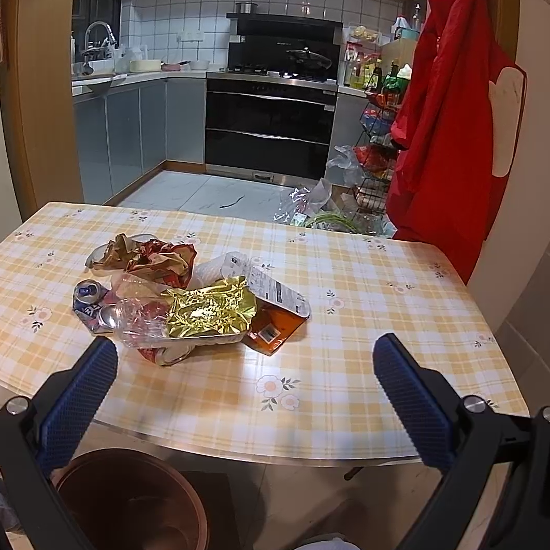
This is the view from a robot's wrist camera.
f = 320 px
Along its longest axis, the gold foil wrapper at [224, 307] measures 0.126 meters.
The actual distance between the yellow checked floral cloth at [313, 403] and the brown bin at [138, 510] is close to 0.461 meters.
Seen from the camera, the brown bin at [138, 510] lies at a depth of 0.469 meters.
